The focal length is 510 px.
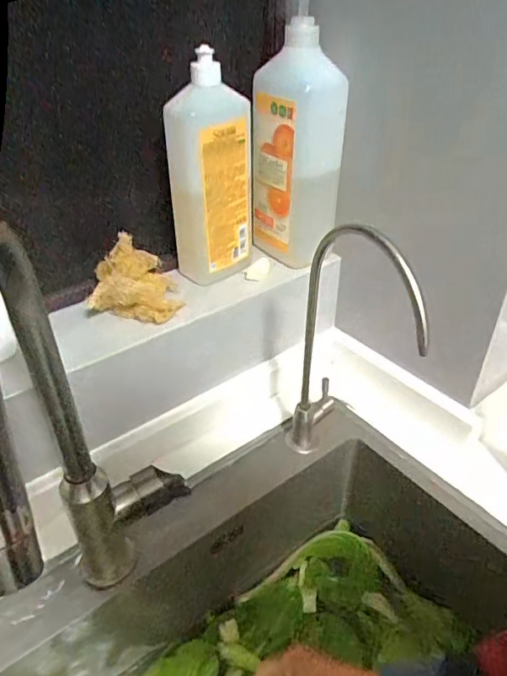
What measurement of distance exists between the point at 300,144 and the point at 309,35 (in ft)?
0.332

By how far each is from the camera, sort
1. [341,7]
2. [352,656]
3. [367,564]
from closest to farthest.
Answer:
[341,7] < [352,656] < [367,564]

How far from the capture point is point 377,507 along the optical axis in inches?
24.94

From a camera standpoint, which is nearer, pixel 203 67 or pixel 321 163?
pixel 203 67

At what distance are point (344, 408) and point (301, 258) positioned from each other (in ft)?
0.642

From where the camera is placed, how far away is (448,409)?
59.6 cm

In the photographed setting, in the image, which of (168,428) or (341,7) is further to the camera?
(168,428)

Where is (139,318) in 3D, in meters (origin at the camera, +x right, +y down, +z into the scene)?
(-0.121, -0.021, 0.538)

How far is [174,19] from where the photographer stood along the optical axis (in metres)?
0.460

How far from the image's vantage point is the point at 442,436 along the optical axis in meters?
0.624

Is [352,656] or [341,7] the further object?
[352,656]

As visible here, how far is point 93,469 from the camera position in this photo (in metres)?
0.419

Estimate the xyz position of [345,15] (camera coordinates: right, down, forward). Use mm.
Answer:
(87, -304, 479)

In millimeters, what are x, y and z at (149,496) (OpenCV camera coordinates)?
(-95, 146, 465)

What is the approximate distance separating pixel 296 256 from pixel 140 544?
36.8 cm

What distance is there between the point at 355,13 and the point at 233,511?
51.2cm

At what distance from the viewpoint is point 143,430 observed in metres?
0.572

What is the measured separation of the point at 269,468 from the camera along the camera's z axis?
606 millimetres

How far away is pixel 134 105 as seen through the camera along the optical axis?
0.521 m

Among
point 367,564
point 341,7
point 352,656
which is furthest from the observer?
point 367,564

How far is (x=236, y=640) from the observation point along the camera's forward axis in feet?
1.868

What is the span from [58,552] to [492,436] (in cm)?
48.5

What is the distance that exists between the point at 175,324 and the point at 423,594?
0.423 m
